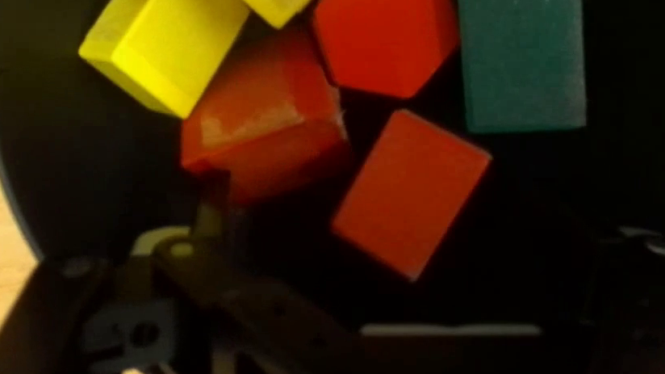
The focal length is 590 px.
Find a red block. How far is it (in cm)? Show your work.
Location: (411, 194)
Opposite edges: (373, 257), (446, 130)
Size in pixels = √((446 − 373)² + (257 − 130)²) = 146 px
True size ≈ 3.6 cm
Distance = focal length × true size / size in pixels = 590 × 3.6 / 146 = 14.5 cm
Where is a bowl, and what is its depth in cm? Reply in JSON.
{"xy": [33, 122], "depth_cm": 12.9}
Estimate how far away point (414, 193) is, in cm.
14.4
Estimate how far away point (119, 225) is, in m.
0.150
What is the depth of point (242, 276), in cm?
10.2
